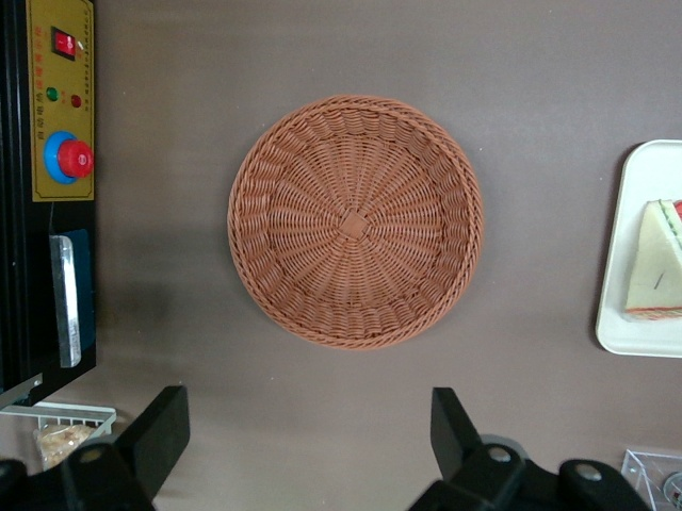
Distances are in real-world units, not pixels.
the spot at (628, 397) ↔ the spot at (390, 76) distance	20.5 inches
real distance the spot at (234, 160) to the spot at (78, 438)	18.1 inches
the spot at (314, 53) depth estimate	19.4 inches
the spot at (234, 160) z-depth	20.6 inches
